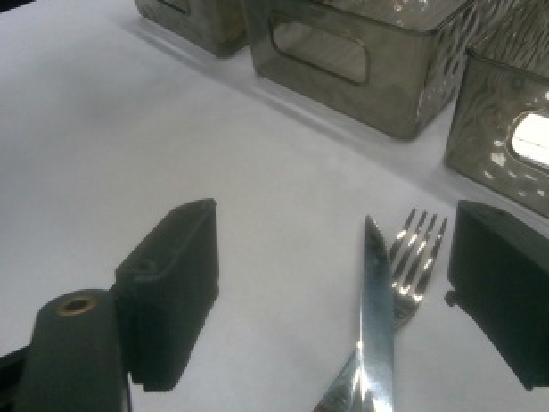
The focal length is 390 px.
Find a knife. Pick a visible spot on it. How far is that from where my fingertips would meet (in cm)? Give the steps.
Where the fingertips would meet: at (329, 228), depth ≈ 11.2 cm
Knife: at (376, 302), depth ≈ 18.1 cm
Forward = object depth - fingertip depth = 18.1 - 11.2 = 6.9 cm
Right of the fingertips ≈ 2.8 cm
Down from the fingertips ≈ 4.0 cm
Total distance = √(forward² + right² + down²) = √(6.9² + 2.8² + 4.0²) = 8.5 cm
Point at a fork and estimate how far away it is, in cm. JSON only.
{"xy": [409, 264], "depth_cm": 19.8}
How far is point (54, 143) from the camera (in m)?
0.288
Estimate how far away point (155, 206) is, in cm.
24.0
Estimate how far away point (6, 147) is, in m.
0.289
